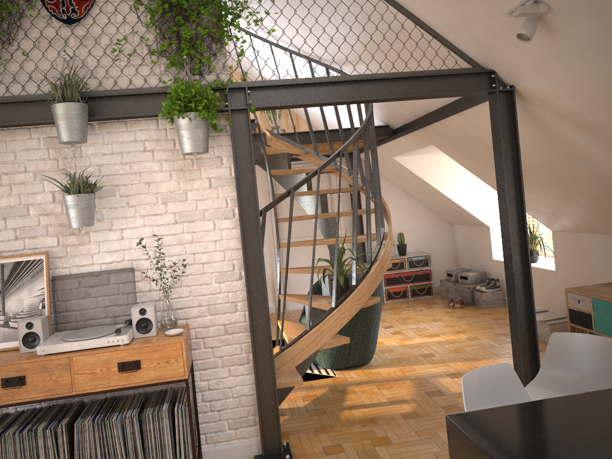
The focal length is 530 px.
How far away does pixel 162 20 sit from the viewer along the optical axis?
3494mm

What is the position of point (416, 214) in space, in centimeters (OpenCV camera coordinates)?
(183, 12, 874)

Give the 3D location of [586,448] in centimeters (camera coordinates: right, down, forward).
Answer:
(80, 69, 150)

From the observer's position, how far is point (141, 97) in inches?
137

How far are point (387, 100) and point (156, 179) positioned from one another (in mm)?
1680

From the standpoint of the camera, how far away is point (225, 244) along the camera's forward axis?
141 inches

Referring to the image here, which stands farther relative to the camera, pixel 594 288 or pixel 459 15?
pixel 594 288

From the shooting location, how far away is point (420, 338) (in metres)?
6.10

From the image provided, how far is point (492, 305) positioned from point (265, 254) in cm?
343

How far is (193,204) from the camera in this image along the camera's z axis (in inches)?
140

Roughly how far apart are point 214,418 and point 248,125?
6.53 ft

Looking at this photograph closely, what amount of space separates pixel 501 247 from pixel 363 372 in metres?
3.10

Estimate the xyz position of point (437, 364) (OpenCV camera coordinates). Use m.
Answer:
(1.27, 1.53, 5.12)

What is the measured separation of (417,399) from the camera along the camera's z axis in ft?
14.2

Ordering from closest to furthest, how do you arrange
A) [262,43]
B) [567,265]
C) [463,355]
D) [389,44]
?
[389,44] < [463,355] < [567,265] < [262,43]

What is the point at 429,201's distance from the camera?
8.37 metres

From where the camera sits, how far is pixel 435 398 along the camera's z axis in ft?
14.1

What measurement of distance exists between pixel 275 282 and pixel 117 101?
5299 millimetres

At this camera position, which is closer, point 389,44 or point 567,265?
point 389,44

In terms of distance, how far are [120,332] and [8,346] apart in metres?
0.77

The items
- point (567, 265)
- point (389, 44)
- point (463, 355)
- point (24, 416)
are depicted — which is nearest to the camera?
point (24, 416)

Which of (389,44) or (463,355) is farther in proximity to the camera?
(463,355)

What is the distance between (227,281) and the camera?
359 centimetres
